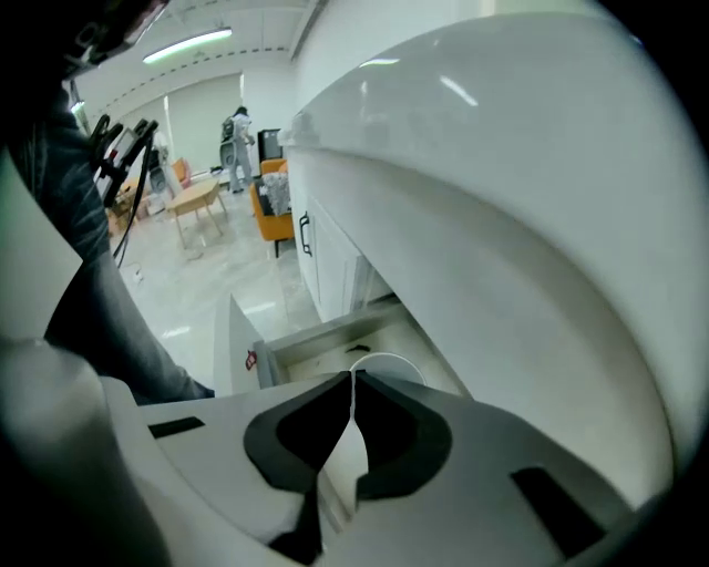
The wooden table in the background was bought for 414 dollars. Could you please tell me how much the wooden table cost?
414 dollars
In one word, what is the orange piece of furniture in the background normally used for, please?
Sitting
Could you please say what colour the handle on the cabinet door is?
Black
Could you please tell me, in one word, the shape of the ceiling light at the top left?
Rectangular
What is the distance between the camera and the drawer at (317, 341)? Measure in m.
0.207 m
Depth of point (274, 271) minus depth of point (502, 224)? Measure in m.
1.056 m
